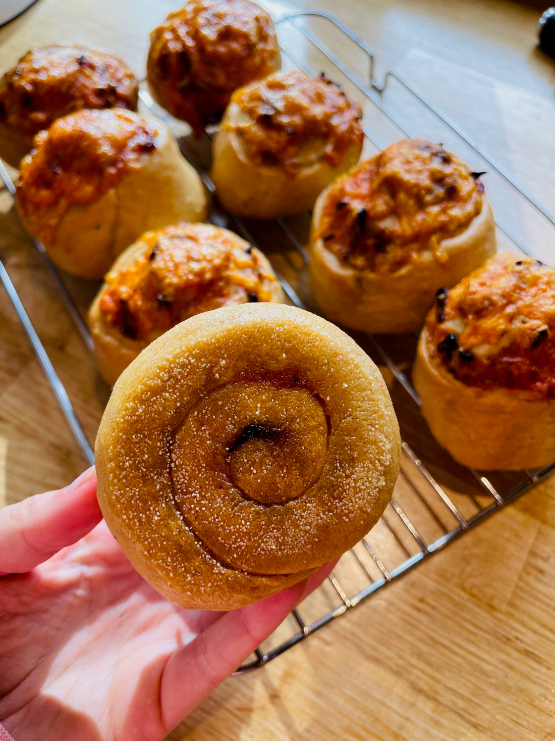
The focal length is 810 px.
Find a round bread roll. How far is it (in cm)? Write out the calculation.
Location: (244, 454)
Edges: (131, 561), (357, 345)
Size in the image = √((357 − 131)² + (561 − 345)²) = 313 px
True size ≈ 8.4 cm
Depth = focal length × true size ÷ size in the image = 810 × 8.4 ÷ 313 = 21.7 cm
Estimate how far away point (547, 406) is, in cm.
27.9
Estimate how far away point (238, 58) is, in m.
0.368
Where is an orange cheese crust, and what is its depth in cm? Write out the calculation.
Location: (183, 279)
Edges: (99, 305), (259, 256)
Size in the image = √((259 − 99)² + (305 − 256)²) = 167 px
True size ≈ 6.3 cm
Depth = focal length × true size ÷ size in the image = 810 × 6.3 ÷ 167 = 30.6 cm
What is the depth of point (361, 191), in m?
0.319
